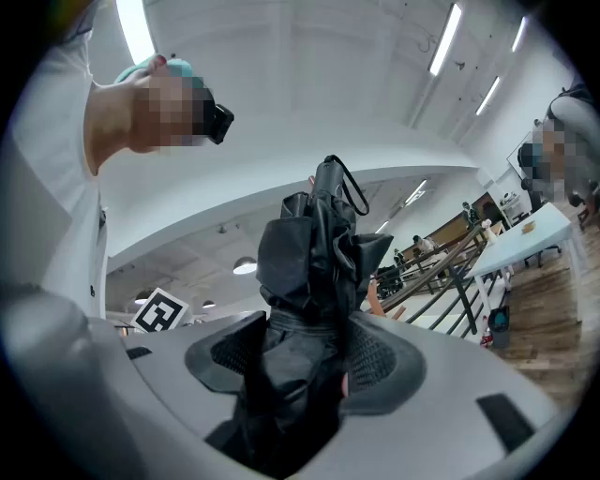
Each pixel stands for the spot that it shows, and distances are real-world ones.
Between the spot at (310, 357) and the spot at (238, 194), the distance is 146 cm.
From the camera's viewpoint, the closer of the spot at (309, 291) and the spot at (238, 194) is the spot at (309, 291).
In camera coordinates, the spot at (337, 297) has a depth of 9 cm.
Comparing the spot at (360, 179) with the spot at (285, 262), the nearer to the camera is the spot at (285, 262).
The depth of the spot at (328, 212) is 10 cm.
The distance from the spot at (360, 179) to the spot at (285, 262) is 185 cm.
